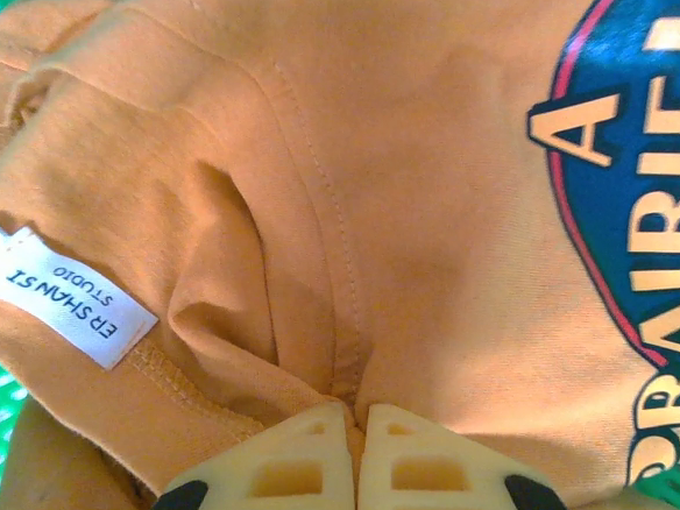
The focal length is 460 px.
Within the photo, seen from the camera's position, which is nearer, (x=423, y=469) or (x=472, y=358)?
(x=423, y=469)

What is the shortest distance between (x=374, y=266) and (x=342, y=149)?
0.097 feet

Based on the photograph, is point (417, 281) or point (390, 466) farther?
point (417, 281)

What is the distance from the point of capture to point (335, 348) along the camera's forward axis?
0.380ft

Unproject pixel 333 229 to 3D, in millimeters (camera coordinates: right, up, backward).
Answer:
(-2, 6, -112)

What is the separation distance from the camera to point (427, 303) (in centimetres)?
11.3

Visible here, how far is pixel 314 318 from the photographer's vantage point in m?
0.114

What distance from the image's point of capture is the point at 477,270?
11.1 centimetres

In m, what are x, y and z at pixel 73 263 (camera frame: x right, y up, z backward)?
(-0.061, -0.002, -0.104)

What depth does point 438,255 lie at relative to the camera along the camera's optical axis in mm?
112

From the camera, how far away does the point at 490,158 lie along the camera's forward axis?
108mm

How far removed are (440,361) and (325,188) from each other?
0.051 metres

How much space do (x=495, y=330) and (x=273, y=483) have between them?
0.065 meters

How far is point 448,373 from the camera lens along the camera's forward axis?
0.111 m

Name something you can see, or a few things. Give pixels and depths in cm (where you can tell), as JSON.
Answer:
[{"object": "orange shirt", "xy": [413, 213]}, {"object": "small white label", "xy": [58, 292], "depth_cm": 10.3}]

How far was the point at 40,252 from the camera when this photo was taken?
103mm
